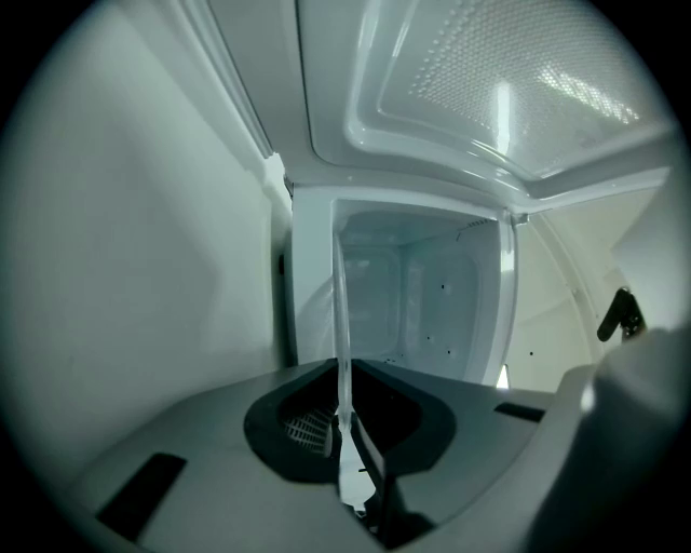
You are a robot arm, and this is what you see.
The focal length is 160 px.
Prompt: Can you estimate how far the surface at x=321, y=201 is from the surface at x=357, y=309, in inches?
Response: About 11.7 in apart.

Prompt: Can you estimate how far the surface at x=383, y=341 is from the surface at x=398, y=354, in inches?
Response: About 1.9 in apart.

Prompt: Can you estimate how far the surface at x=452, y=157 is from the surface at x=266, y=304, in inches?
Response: About 6.0 in apart.

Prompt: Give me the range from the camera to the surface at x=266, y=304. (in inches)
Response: Maybe 4.3 in.

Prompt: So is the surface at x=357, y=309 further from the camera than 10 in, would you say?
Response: Yes

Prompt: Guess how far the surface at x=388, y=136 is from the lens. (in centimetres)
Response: 6.3 cm, roughly.

